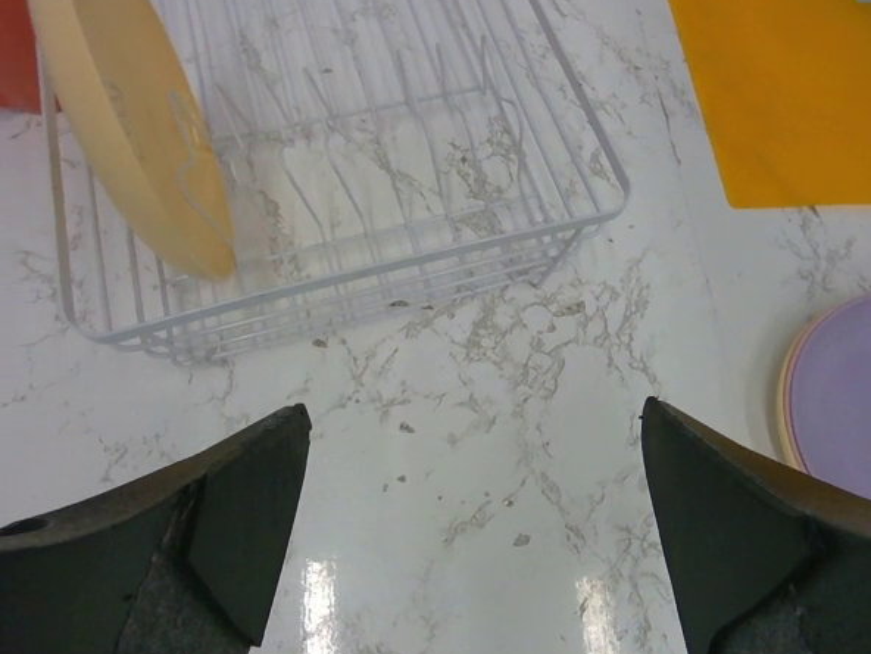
Input: Starting at the middle of the photo, does the path to the yellow plate at pixel [96, 87] head towards or away from the left border?
Output: towards
Input: Would the right arm have the shorter reach to the yellow plate at pixel [96, 87], if arms stood at the photo's left and right edges?
Output: no
Input: For someone behind the camera facing the same way, is the purple plate at pixel [864, 404] on their right-hand side?
Output: yes
